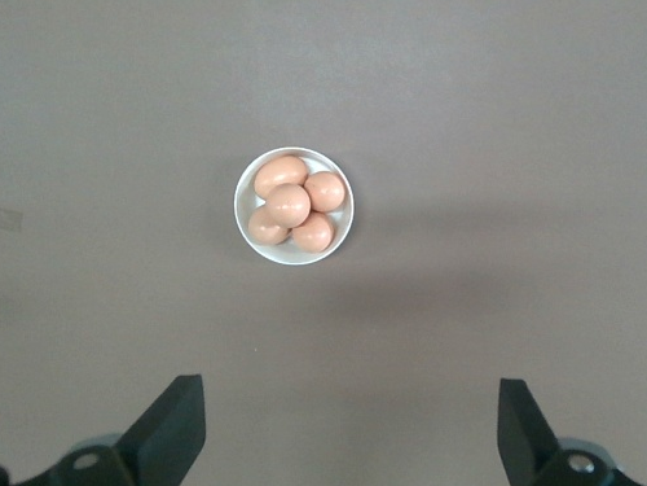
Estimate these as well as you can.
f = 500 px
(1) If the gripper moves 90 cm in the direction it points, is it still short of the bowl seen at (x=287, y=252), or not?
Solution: Nope
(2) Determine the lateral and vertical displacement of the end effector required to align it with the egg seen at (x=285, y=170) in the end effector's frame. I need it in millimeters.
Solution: Shift 92 mm to the left and 58 mm up.
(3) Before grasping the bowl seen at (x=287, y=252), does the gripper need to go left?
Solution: Yep
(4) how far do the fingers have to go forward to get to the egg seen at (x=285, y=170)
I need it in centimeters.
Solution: 35.2 cm or so.
